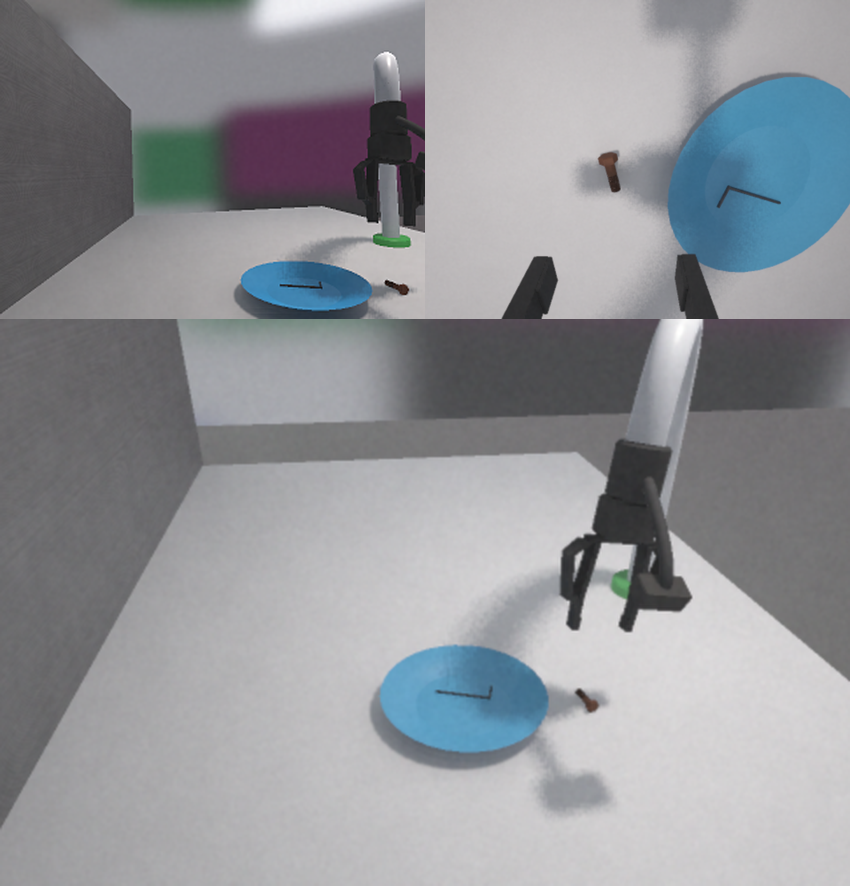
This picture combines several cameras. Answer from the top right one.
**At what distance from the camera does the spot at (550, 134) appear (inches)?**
~7.9 in

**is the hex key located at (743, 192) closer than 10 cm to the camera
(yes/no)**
no

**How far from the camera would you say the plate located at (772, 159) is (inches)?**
~9.6 in

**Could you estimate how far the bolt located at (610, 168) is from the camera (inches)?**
~8.2 in

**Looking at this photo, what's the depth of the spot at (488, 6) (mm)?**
~164 mm

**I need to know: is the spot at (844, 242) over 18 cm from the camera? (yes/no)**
yes

